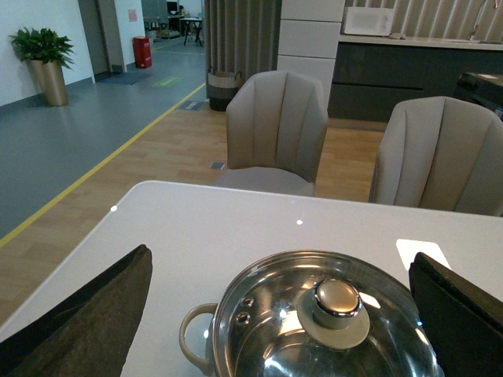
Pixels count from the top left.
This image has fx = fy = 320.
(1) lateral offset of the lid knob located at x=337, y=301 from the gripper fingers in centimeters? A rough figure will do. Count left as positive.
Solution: -7
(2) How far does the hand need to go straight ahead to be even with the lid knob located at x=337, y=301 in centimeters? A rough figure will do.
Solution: 12
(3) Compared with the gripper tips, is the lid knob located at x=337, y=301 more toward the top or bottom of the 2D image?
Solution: bottom
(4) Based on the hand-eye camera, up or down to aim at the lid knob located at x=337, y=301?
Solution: down
